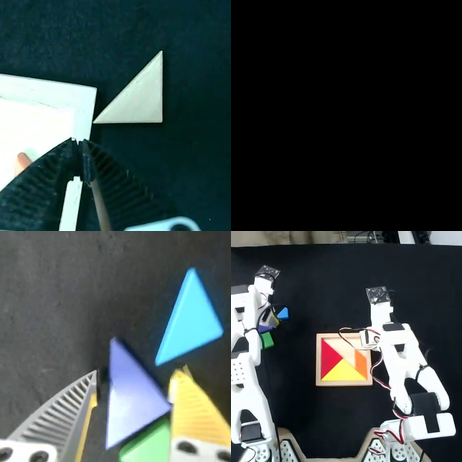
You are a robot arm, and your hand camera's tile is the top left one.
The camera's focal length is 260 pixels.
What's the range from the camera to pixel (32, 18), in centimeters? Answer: Looks like 13.3 cm.
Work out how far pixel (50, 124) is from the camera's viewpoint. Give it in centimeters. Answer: I'd say 14.0 cm.
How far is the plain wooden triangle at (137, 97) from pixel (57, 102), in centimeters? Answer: They're about 4.2 cm apart.
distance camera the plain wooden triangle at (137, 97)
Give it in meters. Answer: The plain wooden triangle at (137, 97) sits about 0.137 m away.
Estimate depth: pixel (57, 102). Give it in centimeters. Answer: Approximately 13.8 cm.
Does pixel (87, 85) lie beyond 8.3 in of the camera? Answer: No
